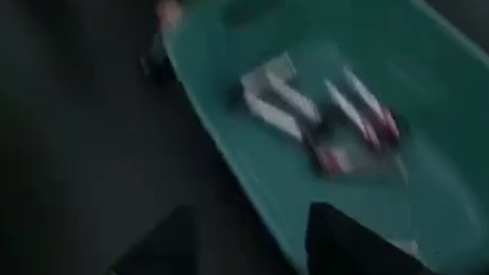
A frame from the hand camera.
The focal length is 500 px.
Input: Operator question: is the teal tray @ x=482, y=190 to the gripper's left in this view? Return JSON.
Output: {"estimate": false}
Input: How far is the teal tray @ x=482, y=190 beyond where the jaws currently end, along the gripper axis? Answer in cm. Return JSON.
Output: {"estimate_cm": 9.6}
